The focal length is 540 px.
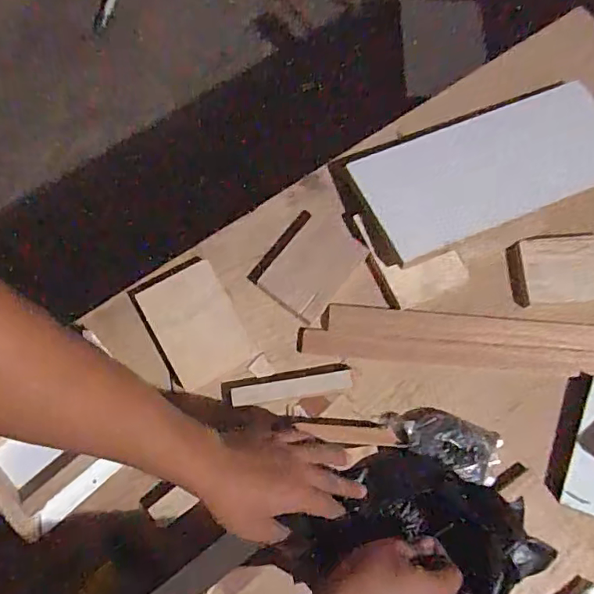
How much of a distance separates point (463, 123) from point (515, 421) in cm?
36.0

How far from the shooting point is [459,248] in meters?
0.61

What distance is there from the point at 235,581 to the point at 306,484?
13.2 centimetres

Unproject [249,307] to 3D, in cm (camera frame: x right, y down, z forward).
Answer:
(-5.5, 1.3, 61.8)

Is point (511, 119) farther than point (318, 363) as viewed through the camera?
Yes

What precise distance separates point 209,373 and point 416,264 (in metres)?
0.26

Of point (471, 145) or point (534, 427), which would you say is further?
point (471, 145)

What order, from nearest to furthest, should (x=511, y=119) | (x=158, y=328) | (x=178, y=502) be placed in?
(x=178, y=502) → (x=158, y=328) → (x=511, y=119)

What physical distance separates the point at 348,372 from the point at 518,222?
0.26 metres

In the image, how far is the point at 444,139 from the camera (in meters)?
0.66

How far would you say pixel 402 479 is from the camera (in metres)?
0.54

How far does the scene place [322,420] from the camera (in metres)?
0.58

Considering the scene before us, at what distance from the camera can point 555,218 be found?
62.9cm

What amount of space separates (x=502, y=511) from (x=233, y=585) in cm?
27.3

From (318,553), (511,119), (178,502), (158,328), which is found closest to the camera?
(318,553)

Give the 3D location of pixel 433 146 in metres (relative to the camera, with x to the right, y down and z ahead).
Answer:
(0.162, -0.177, 0.657)

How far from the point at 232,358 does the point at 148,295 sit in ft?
0.39

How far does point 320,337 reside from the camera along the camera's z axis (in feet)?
2.01

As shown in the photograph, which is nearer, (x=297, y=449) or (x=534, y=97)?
(x=297, y=449)

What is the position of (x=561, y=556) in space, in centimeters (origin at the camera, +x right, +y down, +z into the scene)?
(27.3, 26.8, 53.6)

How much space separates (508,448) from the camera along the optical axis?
57.3cm

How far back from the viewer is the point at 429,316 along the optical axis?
1.999 feet

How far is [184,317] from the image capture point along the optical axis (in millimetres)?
607
